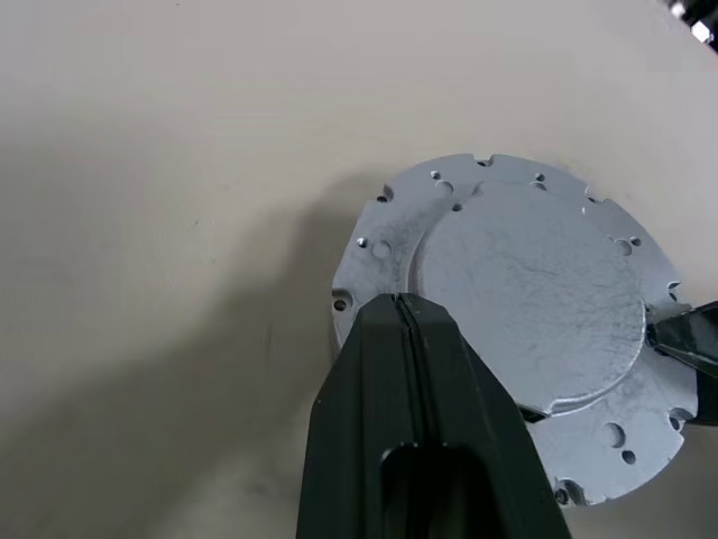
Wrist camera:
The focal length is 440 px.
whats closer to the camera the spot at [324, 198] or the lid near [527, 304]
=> The lid near [527, 304].
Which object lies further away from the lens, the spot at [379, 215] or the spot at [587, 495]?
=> The spot at [379, 215].
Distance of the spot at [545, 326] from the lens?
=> About 104 mm.
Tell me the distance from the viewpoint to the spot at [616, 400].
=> About 105 mm.
